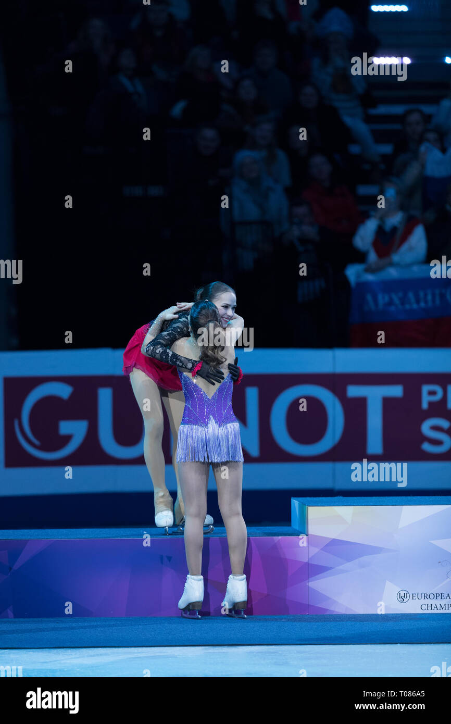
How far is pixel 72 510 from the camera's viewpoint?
1424 cm

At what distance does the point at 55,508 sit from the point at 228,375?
557cm

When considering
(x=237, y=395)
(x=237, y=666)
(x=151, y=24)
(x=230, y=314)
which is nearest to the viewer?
(x=237, y=666)

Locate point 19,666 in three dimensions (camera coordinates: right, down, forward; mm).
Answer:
(-781, 1154, 6891)

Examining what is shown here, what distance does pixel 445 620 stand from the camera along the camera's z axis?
28.1 feet

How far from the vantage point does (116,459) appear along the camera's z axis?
14.3 m

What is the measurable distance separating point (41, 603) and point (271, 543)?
48.5 inches

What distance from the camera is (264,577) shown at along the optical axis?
9477 millimetres

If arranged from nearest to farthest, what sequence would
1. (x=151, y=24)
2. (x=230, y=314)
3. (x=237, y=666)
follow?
(x=237, y=666)
(x=230, y=314)
(x=151, y=24)

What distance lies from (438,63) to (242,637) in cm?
1188

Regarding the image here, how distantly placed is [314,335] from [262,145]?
2.33m

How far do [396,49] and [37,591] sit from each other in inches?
419

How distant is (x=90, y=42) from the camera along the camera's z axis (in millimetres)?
17016

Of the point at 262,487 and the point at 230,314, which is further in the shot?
the point at 262,487

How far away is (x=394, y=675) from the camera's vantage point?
255 inches

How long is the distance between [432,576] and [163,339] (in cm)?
190

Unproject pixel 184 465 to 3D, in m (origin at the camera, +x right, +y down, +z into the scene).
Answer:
(-0.20, 0.51, 8.84)

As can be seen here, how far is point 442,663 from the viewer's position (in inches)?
271

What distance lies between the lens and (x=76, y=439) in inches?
561

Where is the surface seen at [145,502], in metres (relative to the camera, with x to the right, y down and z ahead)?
(-0.63, 1.11, 14.26)

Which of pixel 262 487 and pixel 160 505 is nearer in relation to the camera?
pixel 160 505

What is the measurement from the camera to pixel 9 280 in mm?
15633

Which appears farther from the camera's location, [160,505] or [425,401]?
[425,401]
